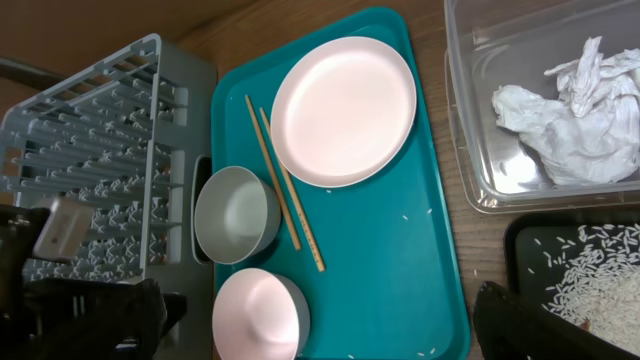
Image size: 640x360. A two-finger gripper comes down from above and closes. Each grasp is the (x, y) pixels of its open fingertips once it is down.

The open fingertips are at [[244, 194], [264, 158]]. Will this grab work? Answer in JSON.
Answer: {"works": true}

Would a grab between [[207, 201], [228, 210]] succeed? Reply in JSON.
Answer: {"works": false, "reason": "blocked"}

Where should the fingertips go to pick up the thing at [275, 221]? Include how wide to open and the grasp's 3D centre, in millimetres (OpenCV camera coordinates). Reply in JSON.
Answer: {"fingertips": [[236, 158], [246, 196]], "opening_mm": 57, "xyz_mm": [-102, -2, 436]}

